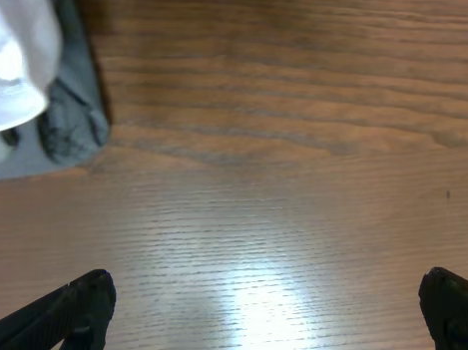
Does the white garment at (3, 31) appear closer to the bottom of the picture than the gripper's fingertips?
No.
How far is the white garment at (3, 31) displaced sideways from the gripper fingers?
3.5 in left.
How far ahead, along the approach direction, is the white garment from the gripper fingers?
1.9 in.
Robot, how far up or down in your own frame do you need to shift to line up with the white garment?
2.6 in up.
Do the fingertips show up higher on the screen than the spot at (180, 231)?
No.
